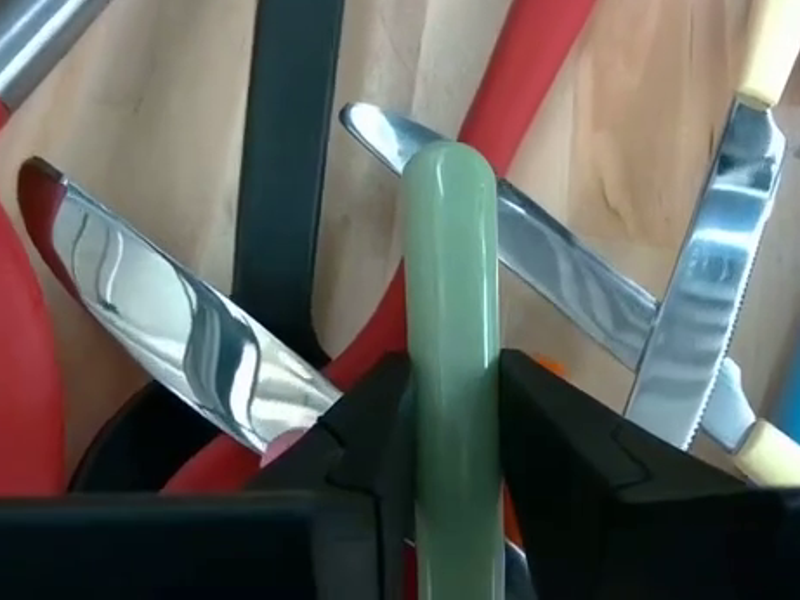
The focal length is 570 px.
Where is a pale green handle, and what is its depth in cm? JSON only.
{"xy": [452, 262], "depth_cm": 9.6}
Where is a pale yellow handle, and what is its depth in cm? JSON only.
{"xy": [771, 45], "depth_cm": 14.2}
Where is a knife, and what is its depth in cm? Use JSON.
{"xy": [606, 304], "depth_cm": 12.7}
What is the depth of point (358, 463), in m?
0.064
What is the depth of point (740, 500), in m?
0.043
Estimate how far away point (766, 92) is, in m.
0.137
